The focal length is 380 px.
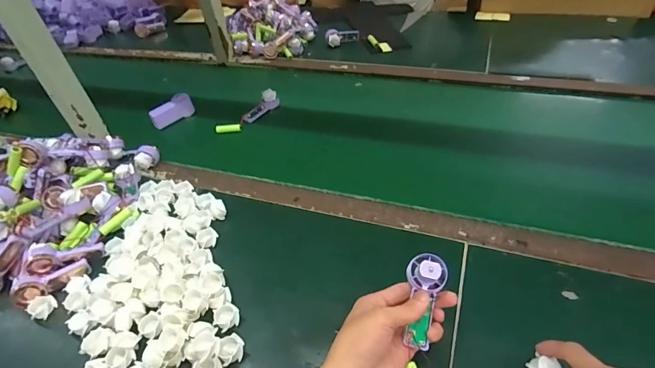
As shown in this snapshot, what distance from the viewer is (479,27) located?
3.602ft

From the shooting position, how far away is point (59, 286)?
20.41 inches

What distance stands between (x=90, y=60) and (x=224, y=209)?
2.833 feet

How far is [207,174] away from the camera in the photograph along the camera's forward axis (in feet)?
2.255

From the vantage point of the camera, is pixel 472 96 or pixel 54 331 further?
pixel 472 96

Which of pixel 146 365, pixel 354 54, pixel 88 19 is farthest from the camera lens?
pixel 88 19

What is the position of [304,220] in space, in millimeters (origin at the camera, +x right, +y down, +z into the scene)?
(-36, 57, 583)

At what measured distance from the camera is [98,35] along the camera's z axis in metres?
1.283

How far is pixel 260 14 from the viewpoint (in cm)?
102.9

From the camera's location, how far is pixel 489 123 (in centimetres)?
77.6

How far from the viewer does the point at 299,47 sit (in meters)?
0.983

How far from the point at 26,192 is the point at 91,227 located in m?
0.116

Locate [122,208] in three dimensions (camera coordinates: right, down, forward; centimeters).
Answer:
(-32.4, 4.0, 59.6)

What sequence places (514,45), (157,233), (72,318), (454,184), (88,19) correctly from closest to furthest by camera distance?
(72,318) → (157,233) → (454,184) → (514,45) → (88,19)

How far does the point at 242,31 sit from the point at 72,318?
2.680 ft

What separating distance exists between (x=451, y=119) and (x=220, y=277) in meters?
0.574

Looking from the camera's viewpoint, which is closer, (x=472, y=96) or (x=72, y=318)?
(x=72, y=318)

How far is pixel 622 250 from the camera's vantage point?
19.35 inches

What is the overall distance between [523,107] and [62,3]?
1528 mm

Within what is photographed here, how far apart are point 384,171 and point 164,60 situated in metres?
0.732

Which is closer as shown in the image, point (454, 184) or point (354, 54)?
point (454, 184)

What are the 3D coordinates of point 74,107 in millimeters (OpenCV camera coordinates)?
(-427, -130, 634)

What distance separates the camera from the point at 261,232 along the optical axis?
1.919 feet
